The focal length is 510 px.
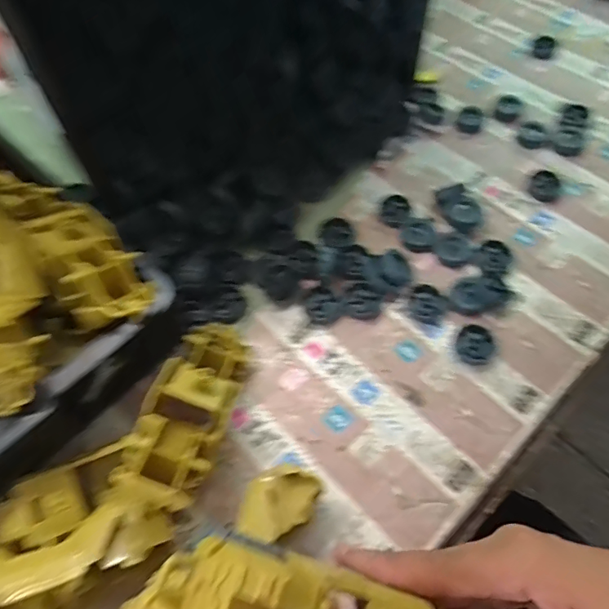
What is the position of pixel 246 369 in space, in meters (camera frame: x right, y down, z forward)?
(-0.053, 0.060, 0.467)

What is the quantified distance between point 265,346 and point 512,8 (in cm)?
60.2

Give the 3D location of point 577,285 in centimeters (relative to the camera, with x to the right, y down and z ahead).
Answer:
(26.9, -1.9, 49.9)

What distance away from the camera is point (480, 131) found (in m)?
0.597

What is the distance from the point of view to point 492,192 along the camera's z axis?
55.4 cm

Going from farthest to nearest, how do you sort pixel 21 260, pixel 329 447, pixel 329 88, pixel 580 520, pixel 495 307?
pixel 580 520 > pixel 329 88 > pixel 495 307 > pixel 329 447 > pixel 21 260

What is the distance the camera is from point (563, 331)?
0.478 meters

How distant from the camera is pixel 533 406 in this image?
1.468 ft

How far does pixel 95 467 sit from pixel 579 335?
0.440 metres

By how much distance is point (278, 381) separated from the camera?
0.466 meters

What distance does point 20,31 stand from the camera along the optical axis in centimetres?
37.8

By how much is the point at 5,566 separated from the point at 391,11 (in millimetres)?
606

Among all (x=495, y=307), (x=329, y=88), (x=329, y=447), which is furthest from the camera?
(x=329, y=88)

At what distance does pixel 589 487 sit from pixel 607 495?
0.035 meters

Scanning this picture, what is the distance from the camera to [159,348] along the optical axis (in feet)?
1.663

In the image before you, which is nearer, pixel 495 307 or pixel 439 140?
pixel 495 307

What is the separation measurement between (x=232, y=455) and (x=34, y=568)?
0.161 metres

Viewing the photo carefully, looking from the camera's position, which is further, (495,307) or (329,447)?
(495,307)

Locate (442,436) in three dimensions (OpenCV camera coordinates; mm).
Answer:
(119, 114, 437)

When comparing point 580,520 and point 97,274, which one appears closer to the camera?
point 97,274

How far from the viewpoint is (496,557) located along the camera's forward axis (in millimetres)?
255

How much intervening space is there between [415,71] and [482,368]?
0.398 m

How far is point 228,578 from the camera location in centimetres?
18.8
